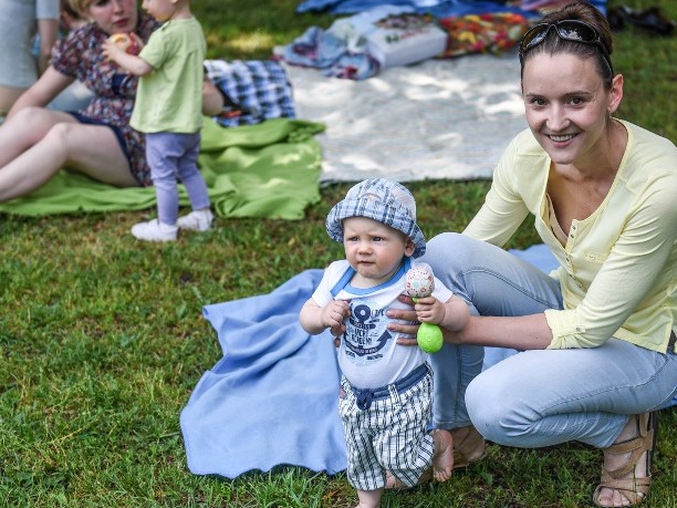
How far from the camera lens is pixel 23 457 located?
327 centimetres

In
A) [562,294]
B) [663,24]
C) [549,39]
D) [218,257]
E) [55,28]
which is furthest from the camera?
[663,24]

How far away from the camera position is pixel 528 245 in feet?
15.6

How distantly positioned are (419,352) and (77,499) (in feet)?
3.55

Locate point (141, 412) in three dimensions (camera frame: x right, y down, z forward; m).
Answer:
(-0.64, 0.51, 3.52)

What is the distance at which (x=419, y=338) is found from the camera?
278 centimetres

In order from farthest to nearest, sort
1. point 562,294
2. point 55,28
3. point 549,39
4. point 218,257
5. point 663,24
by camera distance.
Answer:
point 663,24 > point 55,28 > point 218,257 > point 562,294 > point 549,39

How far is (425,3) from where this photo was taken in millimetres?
8186

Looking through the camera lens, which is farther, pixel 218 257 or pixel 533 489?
pixel 218 257

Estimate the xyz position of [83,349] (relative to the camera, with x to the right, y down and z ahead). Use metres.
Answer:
(-0.90, 0.34, 3.86)

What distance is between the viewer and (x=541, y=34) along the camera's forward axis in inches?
106

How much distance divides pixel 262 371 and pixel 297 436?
0.47 meters

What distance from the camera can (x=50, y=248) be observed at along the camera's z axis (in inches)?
185

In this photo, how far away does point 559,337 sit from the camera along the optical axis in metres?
2.90

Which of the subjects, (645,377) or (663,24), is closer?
(645,377)

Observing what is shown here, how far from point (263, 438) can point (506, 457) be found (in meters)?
0.75

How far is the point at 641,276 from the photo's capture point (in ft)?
9.09

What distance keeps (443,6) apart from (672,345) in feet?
18.3

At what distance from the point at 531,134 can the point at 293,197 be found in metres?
2.26

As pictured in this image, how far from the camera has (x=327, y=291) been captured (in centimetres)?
289

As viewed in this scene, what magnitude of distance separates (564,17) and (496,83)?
4.24 metres

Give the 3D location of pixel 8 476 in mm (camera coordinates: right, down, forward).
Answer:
(-964, 649, 3205)

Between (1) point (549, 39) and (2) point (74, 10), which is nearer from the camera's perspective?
(1) point (549, 39)
